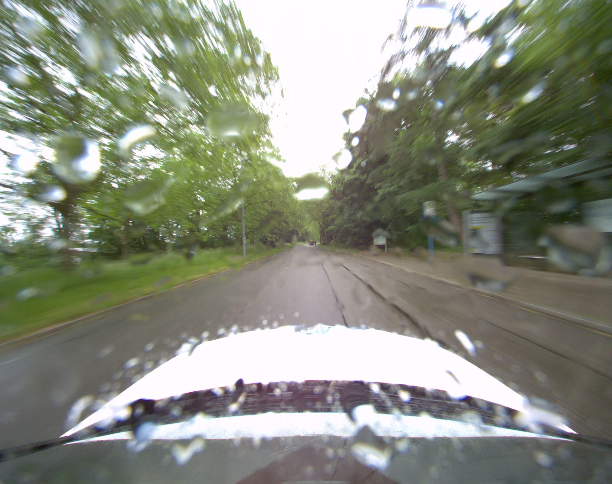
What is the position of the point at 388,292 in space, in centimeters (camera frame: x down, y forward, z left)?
(151, 676, -231)

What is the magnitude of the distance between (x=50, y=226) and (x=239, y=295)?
29.4 m

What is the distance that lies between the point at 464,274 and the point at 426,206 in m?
5.10

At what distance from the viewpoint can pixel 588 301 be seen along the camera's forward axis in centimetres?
457

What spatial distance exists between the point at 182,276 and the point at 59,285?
11.9ft

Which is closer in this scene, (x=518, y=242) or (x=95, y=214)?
(x=518, y=242)

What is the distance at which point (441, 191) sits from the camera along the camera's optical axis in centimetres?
1122

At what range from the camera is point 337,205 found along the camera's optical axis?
29.0m

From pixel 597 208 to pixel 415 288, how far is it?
5.39 m

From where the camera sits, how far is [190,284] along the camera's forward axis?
9.36m

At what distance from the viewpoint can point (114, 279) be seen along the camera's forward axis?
8.96m

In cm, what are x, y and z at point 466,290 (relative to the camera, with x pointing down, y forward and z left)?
(135, 628, -427)

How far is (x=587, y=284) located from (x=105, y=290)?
13.2 metres

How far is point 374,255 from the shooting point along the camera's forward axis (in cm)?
1997

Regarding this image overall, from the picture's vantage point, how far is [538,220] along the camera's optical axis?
8.77 metres

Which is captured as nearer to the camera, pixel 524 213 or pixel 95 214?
pixel 524 213

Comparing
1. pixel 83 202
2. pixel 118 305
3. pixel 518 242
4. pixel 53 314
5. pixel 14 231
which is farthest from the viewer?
pixel 14 231

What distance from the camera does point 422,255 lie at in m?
15.5

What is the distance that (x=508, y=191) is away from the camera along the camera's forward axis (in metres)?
8.16

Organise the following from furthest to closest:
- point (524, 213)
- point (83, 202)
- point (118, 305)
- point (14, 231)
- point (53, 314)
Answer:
point (14, 231), point (83, 202), point (524, 213), point (118, 305), point (53, 314)

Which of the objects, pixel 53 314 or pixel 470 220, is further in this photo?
pixel 470 220

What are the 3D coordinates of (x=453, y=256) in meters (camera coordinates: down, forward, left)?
(0.82, 11.94, -7.49)

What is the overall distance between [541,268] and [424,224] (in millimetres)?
6899
